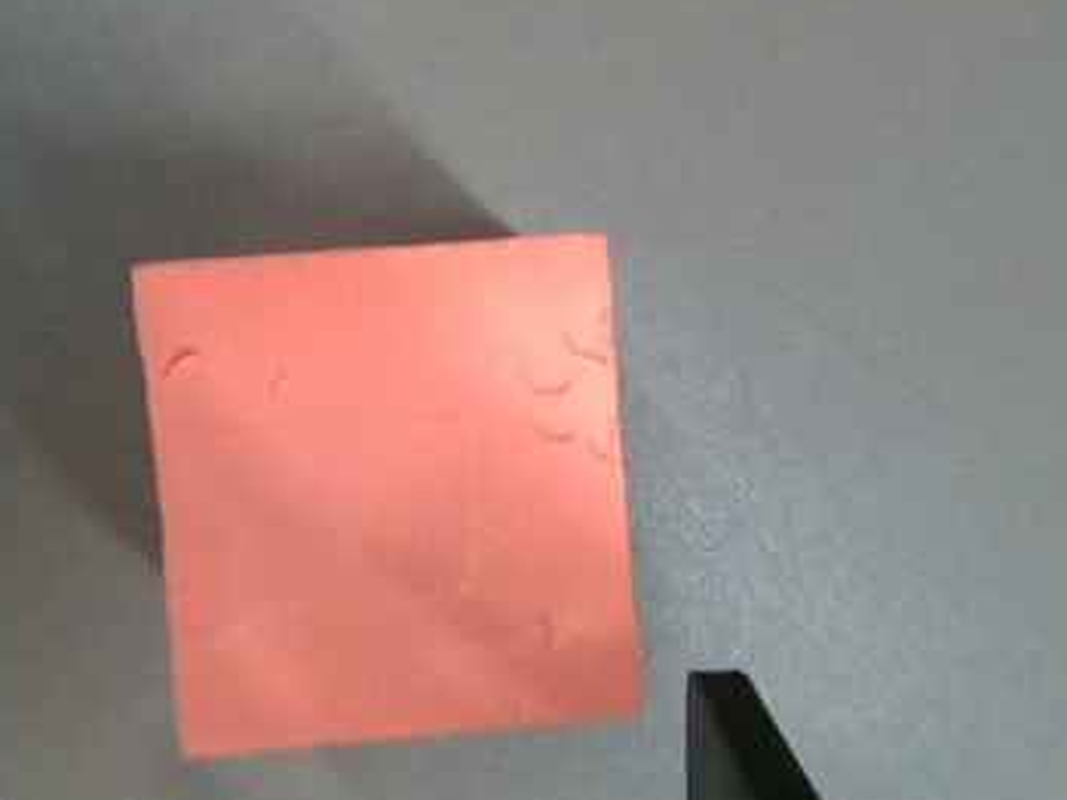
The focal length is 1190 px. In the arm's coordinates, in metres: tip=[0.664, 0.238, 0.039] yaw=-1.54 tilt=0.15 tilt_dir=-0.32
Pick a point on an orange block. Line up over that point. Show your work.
Orange block: at (387, 433)
Where the gripper would land: (339, 693)
Offset right in the image ≈ 0.007 m
Offset up in the image ≈ 0.039 m
Image right, in the arm's axes = (cos(yaw), sin(yaw)) = (cos(-1.54), sin(-1.54)) = (0.031, -1.000)
Image up, in the arm's axes = (-sin(yaw), cos(yaw)) = (1.000, 0.031)
Move = offset right × image right + offset up × image up = 0.007 × (0.031, -1.000) + 0.039 × (1.000, 0.031) = (0.039, -0.006) m
New position = tip + move = (0.664, 0.238) + (0.039, -0.006) = (0.703, 0.232) m
Length of the move = √(0.039² + (-0.006)²) = 0.039 m
Lined up to begin with (within 0.02 m)? 0.039 ≥ 0.02, so no
